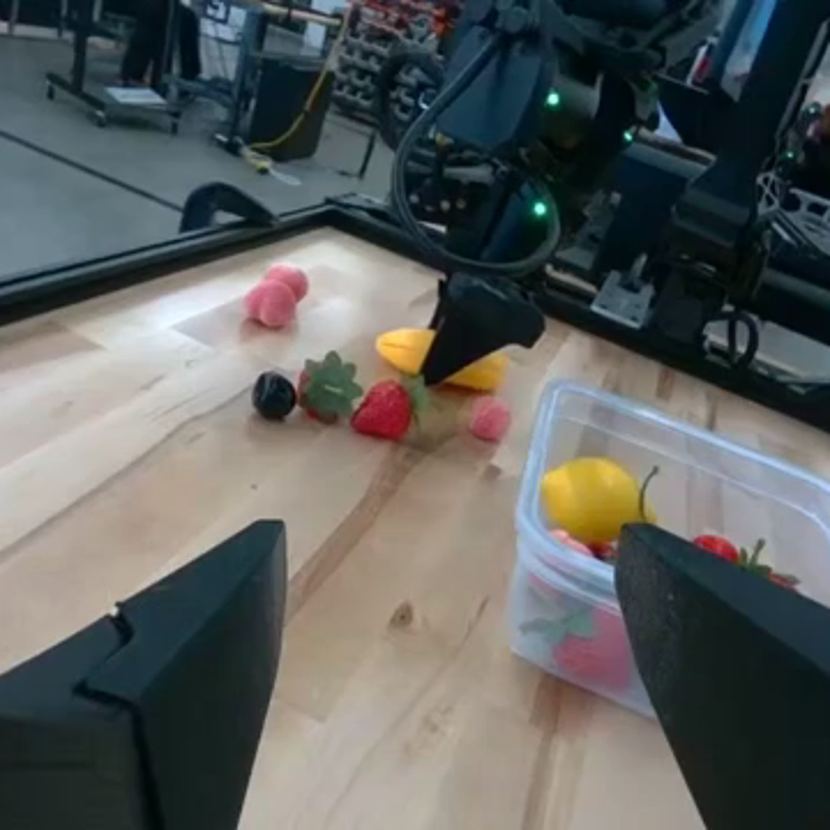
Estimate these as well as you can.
<question>How far must the arm move sideways so the gripper is aligned with the yellow lemon at (589,487)?</question>
<answer>0.094 m right.</answer>
<question>Hey, is the dark berry at (275,400) within 0.5 m of your fingertips right now?</question>
<answer>Yes.</answer>
